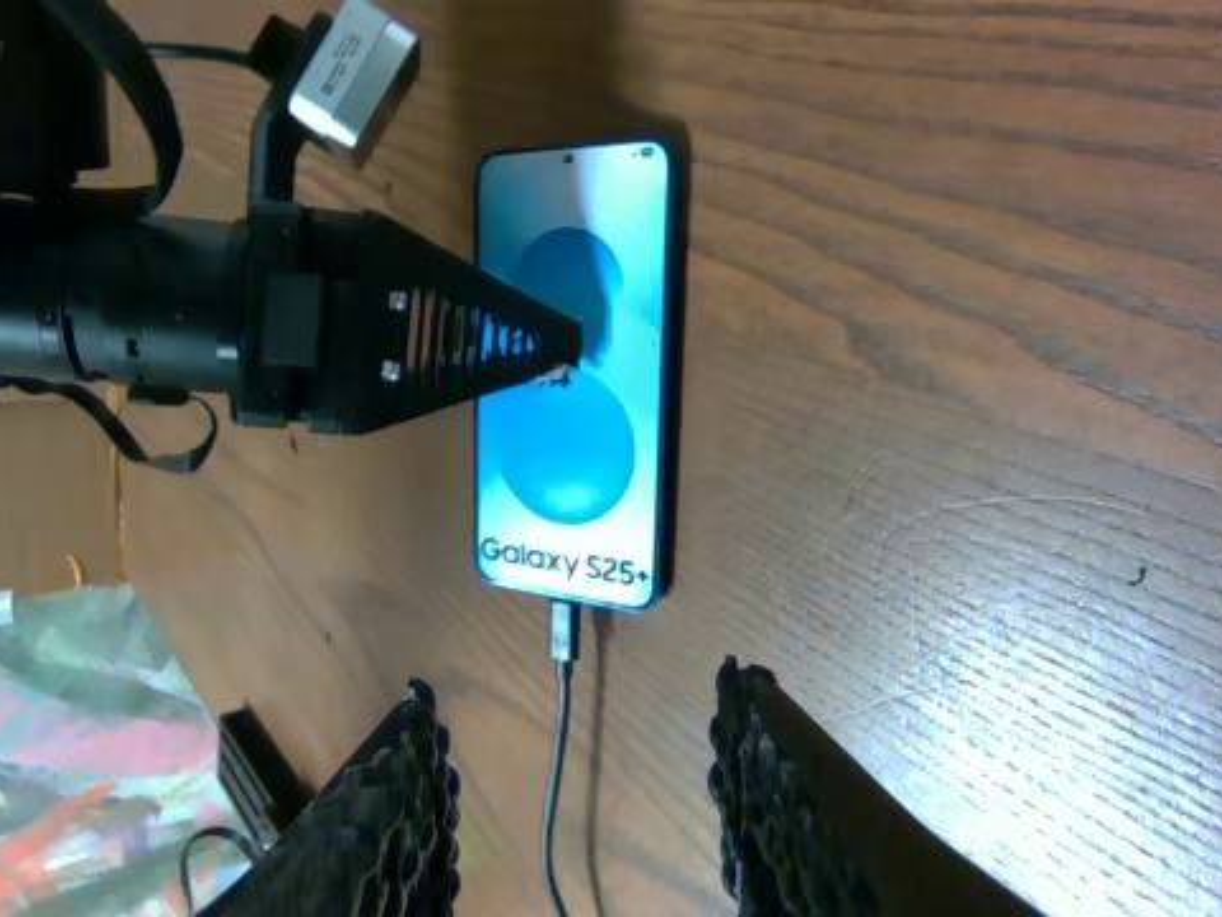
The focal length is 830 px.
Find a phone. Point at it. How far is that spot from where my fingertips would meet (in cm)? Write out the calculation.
Where the fingertips would meet: at (552, 757), depth ~ 9.5 cm
Phone: at (581, 225), depth ~ 28.0 cm
Ahead = object depth - fingertip depth = 28.0 - 9.5 = 18.5 cm
Right of the fingertips ~ 0.9 cm
Down from the fingertips ~ -11.2 cm
Straight-line distance = sqrt(ahead**2 + right**2 + down**2) = sqrt(18.5**2 + 0.9**2 + (-11.2)**2) = 21.6 cm
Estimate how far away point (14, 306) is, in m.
0.24
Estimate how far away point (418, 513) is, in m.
0.41
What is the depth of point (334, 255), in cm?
24.4
